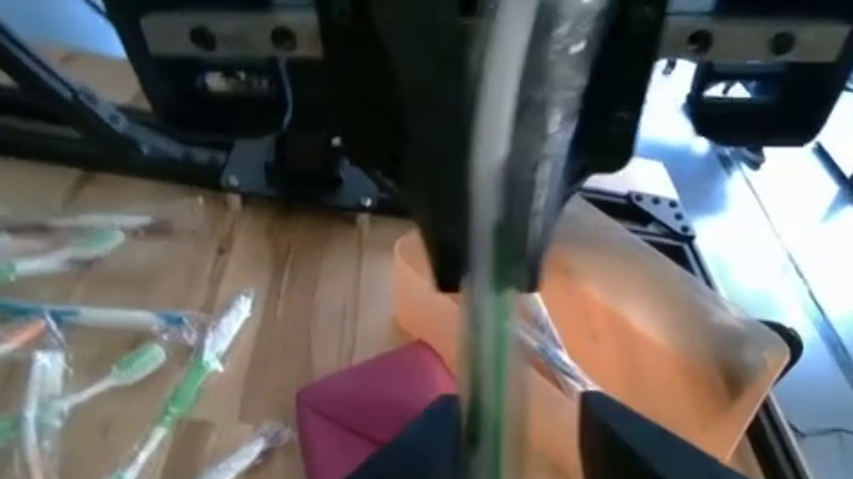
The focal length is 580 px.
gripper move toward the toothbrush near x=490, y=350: 0.008m to the left; 0.016m up; 0.009m back.
